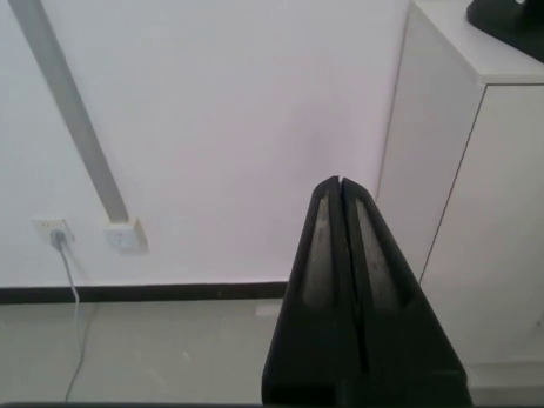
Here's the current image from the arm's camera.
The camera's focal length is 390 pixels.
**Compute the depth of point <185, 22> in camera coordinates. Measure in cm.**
The depth is 68.0 centimeters.

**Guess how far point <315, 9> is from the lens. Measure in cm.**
Around 65.7 centimeters.

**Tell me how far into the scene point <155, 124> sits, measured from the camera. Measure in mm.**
Around 808 millimeters.

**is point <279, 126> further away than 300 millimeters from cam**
yes

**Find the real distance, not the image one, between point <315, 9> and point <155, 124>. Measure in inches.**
That's roughly 15.1 inches.

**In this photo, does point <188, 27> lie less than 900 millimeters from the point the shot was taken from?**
yes

